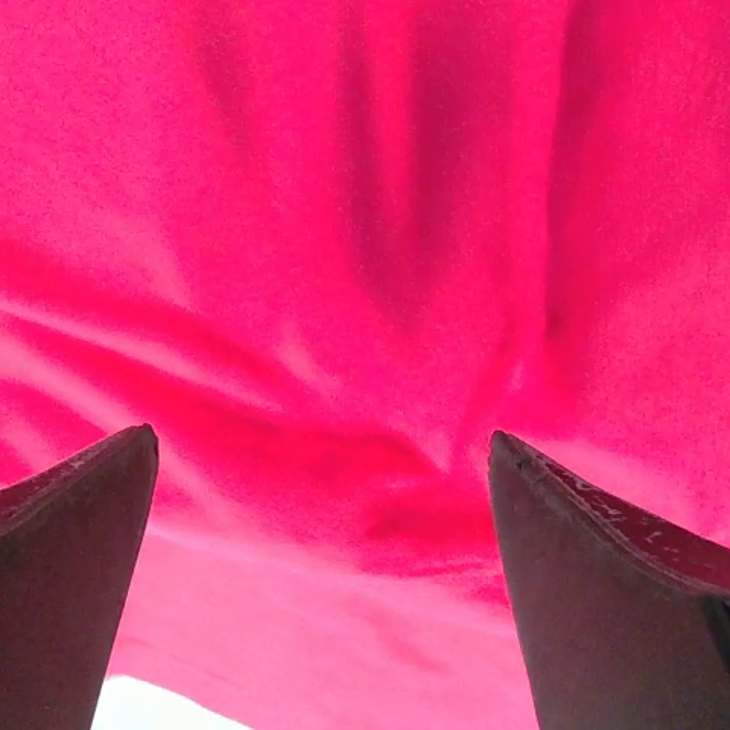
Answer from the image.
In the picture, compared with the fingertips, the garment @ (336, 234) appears higher.
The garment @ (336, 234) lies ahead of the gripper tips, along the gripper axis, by 4.7 cm.
